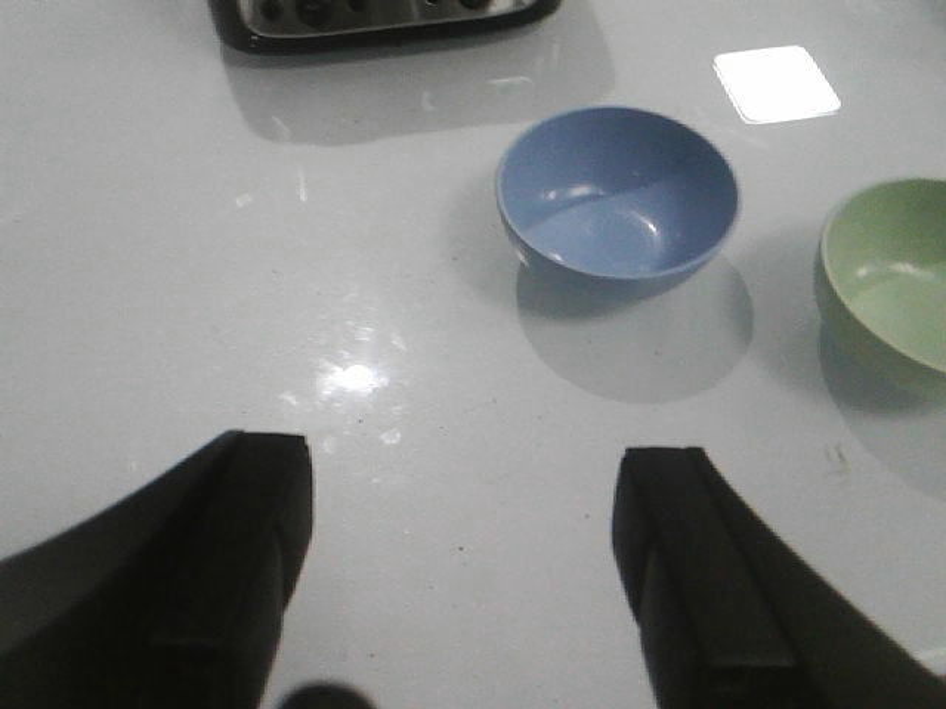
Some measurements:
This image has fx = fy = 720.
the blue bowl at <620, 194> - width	13.1 centimetres
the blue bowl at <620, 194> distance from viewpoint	46.1 centimetres
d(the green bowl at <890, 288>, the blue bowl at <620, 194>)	16.5 centimetres
